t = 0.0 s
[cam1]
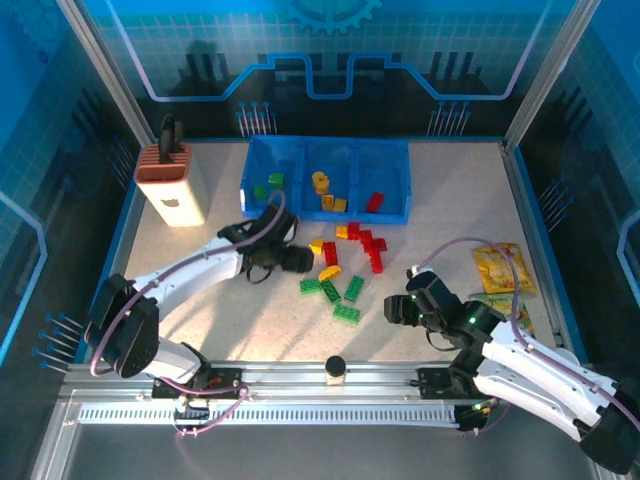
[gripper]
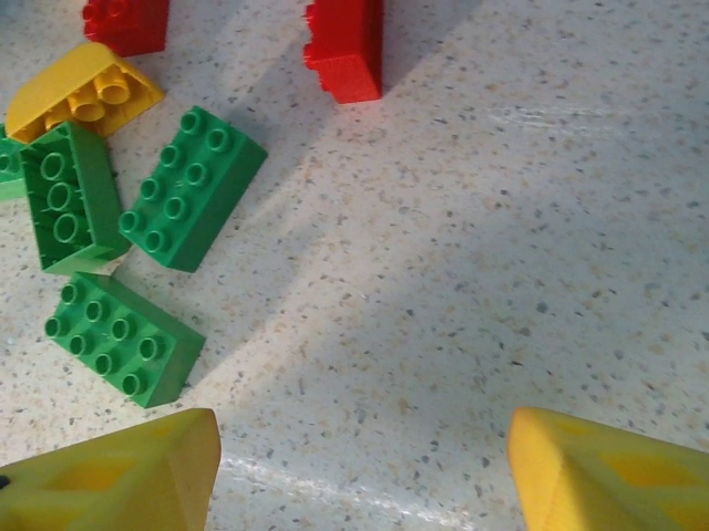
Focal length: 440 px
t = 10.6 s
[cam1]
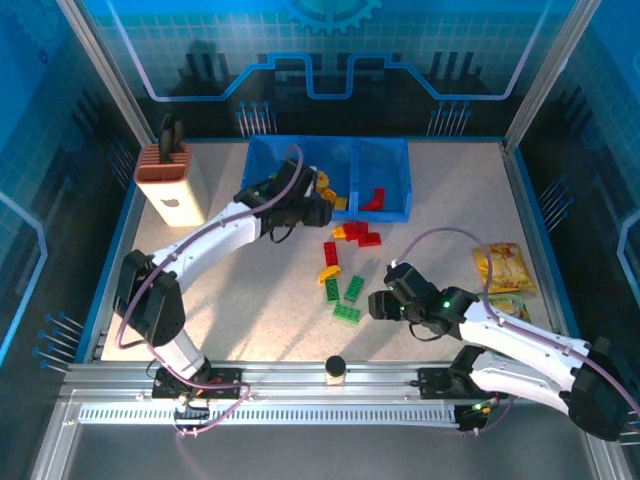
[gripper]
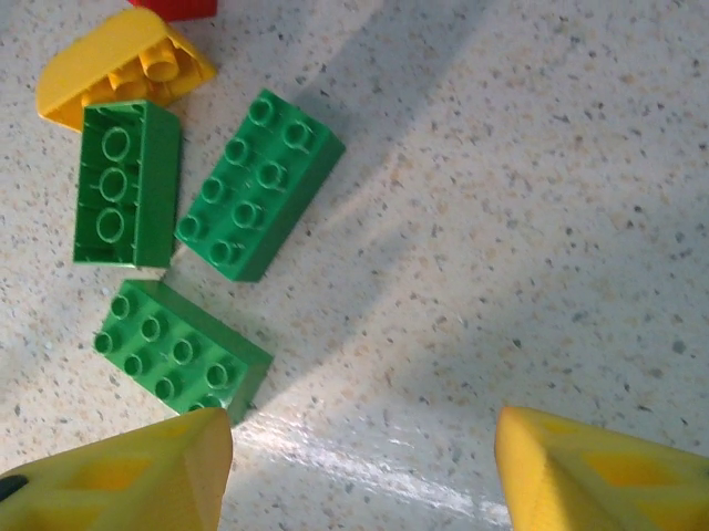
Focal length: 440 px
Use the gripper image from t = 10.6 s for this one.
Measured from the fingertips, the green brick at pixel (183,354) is 90 mm away.
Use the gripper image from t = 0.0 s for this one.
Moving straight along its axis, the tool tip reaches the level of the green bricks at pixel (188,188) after 105 mm.
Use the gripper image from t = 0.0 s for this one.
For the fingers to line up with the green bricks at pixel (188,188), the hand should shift 70 mm left.
